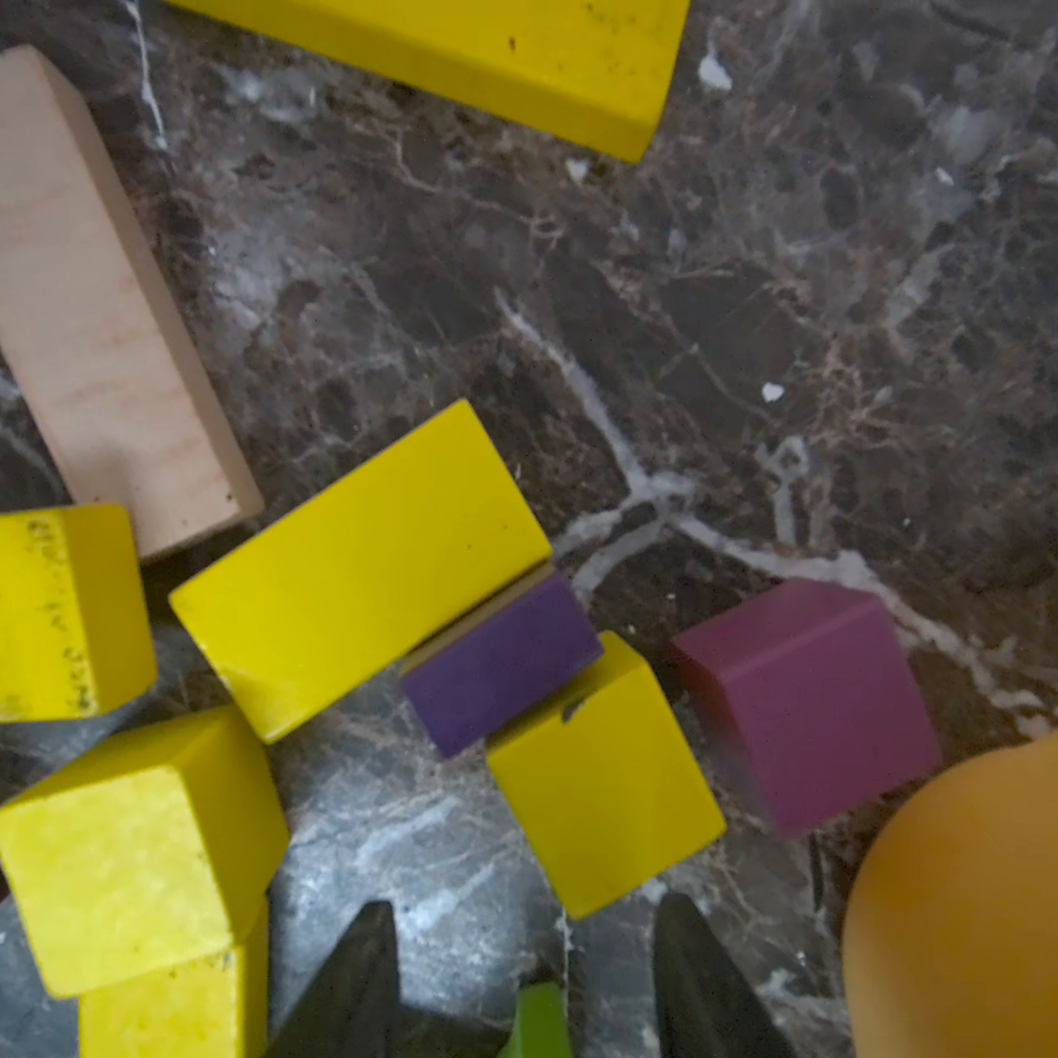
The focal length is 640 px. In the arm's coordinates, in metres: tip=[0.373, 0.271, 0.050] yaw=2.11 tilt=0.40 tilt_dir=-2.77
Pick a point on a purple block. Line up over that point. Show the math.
Purple block: pixel (499, 663)
Spot straight below the gripper: (514, 815)
Offset right in the picture ≈ -0.004 m
Offset up in the picture ≈ 0.036 m
Picture right, in the arm's axes = (cos(yaw), sin(yaw)) = (cos(2.11), sin(2.11)) = (-0.513, 0.858)
Picture up, in the arm's axes = (-sin(yaw), cos(yaw)) = (-0.858, -0.513)
Move = offset right × picture right + offset up × picture up = -0.004 × (-0.513, 0.858) + 0.036 × (-0.858, -0.513) = (-0.029, -0.022) m
Target = tip + move = (0.373, 0.271) + (-0.029, -0.022) = (0.344, 0.249) m
Length of the move = √((-0.029)² + (-0.022)²) = 0.036 m
Lined up to begin with (within 0.02 m)? 0.036 ≥ 0.02, so no
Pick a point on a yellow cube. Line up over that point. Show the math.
Yellow cube: pixel (602, 782)
Spot straight below the gripper: (514, 815)
Offset right in the picture ≈ 0.013 m
Offset up in the picture ≈ 0.018 m
Picture right, in the arm's axes = (cos(yaw), sin(yaw)) = (cos(2.11), sin(2.11)) = (-0.513, 0.858)
Picture up, in the arm's axes = (-sin(yaw), cos(yaw)) = (-0.858, -0.513)
Move = offset right × picture right + offset up × picture up = 0.013 × (-0.513, 0.858) + 0.018 × (-0.858, -0.513) = (-0.022, 0.002) m
Target = tip + move = (0.373, 0.271) + (-0.022, 0.002) = (0.351, 0.273) m
Length of the move = √((-0.022)² + 0.002²) = 0.022 m
Lined up to begin with (within 0.02 m)? 0.022 ≥ 0.02, so no
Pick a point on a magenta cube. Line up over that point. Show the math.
Magenta cube: pixel (807, 703)
Spot straight below the gripper: (514, 815)
Offset right in the picture ≈ 0.046 m
Offset up in the picture ≈ 0.030 m
Picture right, in the arm's axes = (cos(yaw), sin(yaw)) = (cos(2.11), sin(2.11)) = (-0.513, 0.858)
Picture up, in the arm's axes = (-sin(yaw), cos(yaw)) = (-0.858, -0.513)
Move = offset right × picture right + offset up × picture up = 0.046 × (-0.513, 0.858) + 0.030 × (-0.858, -0.513) = (-0.049, 0.024) m
Target = tip + move = (0.373, 0.271) + (-0.049, 0.024) = (0.324, 0.295) m
Length of the move = √((-0.049)² + 0.024²) = 0.055 m
Lined up to begin with (within 0.02 m)? 0.055 ≥ 0.02, so no
